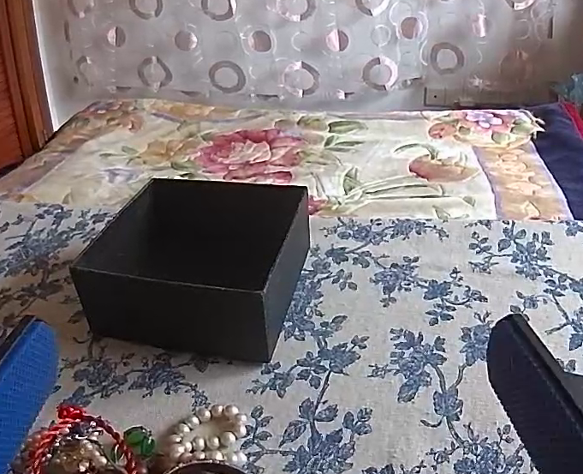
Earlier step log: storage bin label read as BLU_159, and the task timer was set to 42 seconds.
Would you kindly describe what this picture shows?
An open, empty black box sits on a blue-and-white floral cloth between two gripper fingers, with beaded jewelry at the bottom edge and a flowered cover and a circle-patterned curtain behind.

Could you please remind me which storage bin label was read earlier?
The storage bin label was read as BLU_159.

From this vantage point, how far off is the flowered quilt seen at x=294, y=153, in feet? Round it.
4 ft

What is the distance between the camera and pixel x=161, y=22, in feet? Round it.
7 ft

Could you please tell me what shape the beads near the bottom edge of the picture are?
The pale beads are round.

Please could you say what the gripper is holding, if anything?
Nothing, it's empty.

